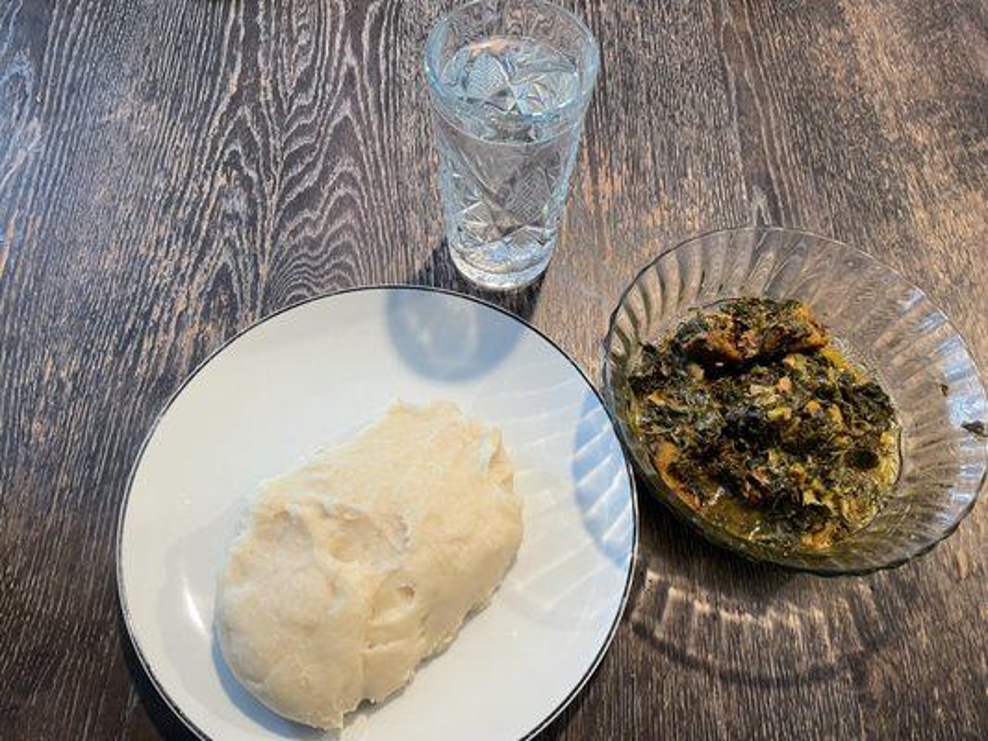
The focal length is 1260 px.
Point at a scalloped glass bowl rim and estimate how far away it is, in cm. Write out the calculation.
Position in the image: (697, 519)
Opposite edges: (653, 260), (875, 571)
Size in the image = √((875 − 653)² + (571 − 260)²) = 382 px
True size ≈ 18.3 cm
Distance from the camera = focal length × true size / size in the image = 1260 × 18.3 / 382 = 60.4 cm
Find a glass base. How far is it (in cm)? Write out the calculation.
Position in the image: (499, 276)
Opposite edges: (456, 269), (540, 275)
Size in the image = √((540 − 456)² + (275 − 269)²) = 84 px
True size ≈ 4.8 cm
Distance from the camera = focal length × true size / size in the image = 1260 × 4.8 / 84 = 72.0 cm
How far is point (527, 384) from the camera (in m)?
0.67
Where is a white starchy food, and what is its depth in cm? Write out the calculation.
Position in the image: (366, 562)
Opposite edges: (247, 688), (492, 432)
Size in the image = √((492 − 247)² + (688 − 432)²) = 354 px
True size ≈ 16.5 cm
Distance from the camera = focal length × true size / size in the image = 1260 × 16.5 / 354 = 58.7 cm
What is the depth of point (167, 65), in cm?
81.4
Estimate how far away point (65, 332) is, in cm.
71.1
